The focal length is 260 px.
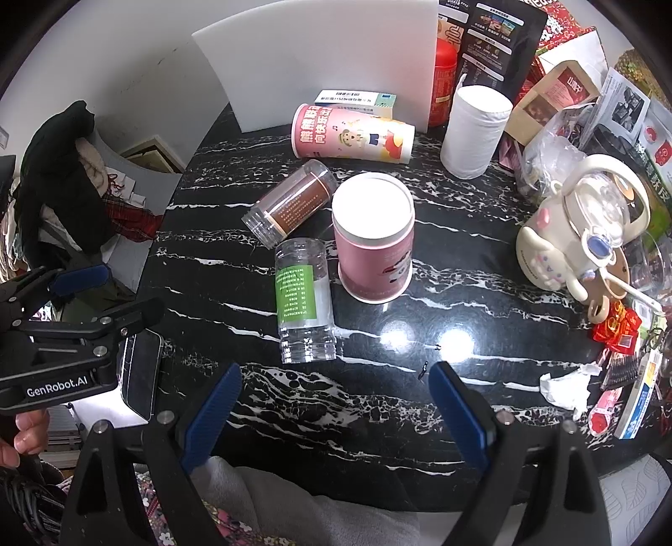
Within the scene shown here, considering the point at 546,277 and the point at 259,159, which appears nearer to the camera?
the point at 546,277

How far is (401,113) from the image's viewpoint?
32.9 centimetres

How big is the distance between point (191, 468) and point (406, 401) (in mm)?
247

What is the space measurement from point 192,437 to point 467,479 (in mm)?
315

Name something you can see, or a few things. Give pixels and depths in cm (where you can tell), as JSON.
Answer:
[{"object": "white paper roll", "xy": [475, 130], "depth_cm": 23.4}, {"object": "phone", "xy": [141, 370], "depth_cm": 31.6}, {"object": "green label", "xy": [303, 300], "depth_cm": 24.9}, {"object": "cream kettle", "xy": [584, 227]}, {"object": "white board", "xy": [319, 55]}, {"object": "brown label", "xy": [294, 204], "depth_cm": 29.0}]

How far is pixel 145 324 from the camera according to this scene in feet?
0.405

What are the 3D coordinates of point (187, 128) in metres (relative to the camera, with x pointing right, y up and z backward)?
(-0.505, 0.559, -0.654)

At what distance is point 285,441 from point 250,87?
53.4 cm

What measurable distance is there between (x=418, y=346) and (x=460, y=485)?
19.1 cm

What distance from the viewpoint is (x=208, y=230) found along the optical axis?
36.7cm

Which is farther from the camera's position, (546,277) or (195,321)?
(195,321)

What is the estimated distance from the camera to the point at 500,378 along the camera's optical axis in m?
0.247

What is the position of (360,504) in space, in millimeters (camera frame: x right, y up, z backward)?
(32, -260, -232)

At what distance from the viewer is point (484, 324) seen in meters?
0.268

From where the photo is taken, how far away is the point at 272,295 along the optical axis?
0.320 m

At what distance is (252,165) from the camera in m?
0.391

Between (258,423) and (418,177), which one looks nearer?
(258,423)

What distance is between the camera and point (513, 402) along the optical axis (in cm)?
23.4
